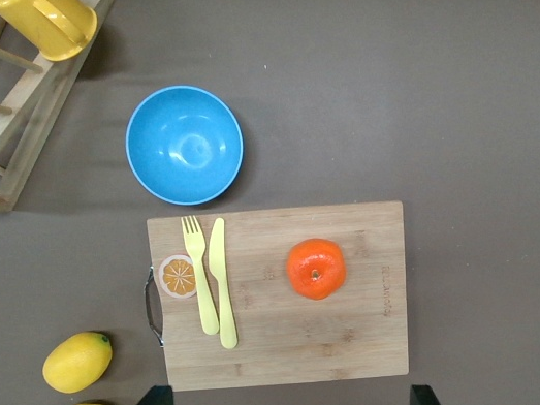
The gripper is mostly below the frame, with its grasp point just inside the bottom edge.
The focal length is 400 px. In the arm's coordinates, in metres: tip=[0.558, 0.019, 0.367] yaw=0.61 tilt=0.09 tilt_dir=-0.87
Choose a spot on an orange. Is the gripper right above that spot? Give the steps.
Orange: pixel (316, 267)
Where the gripper would land: (307, 249)
Gap right in the image: about 0.010 m
Gap up in the image: about -0.019 m
Image right, in the arm's axes = (cos(yaw), sin(yaw)) = (cos(0.61), sin(0.61)) = (0.820, 0.573)
Image up, in the arm's axes = (-sin(yaw), cos(yaw)) = (-0.573, 0.820)
Move = gap right * image right + gap up * image up = 0.010 * (0.820, 0.573) + (-0.019) * (-0.573, 0.820) = (0.019, -0.010) m
Goal = tip + move = (0.558, 0.019) + (0.019, -0.010) = (0.577, 0.009) m
Length of the move = sqrt(0.019^2 + (-0.010)^2) = 0.021 m
Lined up (within 0.02 m)? 0.021 >= 0.02, so no
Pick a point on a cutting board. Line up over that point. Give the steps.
Cutting board: pixel (297, 339)
Where the gripper would land: (307, 249)
Gap right in the image: about -0.017 m
Gap up in the image: about -0.131 m
Image right, in the arm's axes = (cos(yaw), sin(yaw)) = (cos(0.61), sin(0.61)) = (0.820, 0.573)
Image up, in the arm's axes = (-sin(yaw), cos(yaw)) = (-0.573, 0.820)
Move = gap right * image right + gap up * image up = -0.017 * (0.820, 0.573) + (-0.131) * (-0.573, 0.820) = (0.061, -0.117) m
Goal = tip + move = (0.558, 0.019) + (0.061, -0.117) = (0.619, -0.098) m
Length of the move = sqrt(0.061^2 + (-0.117)^2) = 0.132 m
Lined up before moving (within 0.02 m)? 0.132 >= 0.02, so no
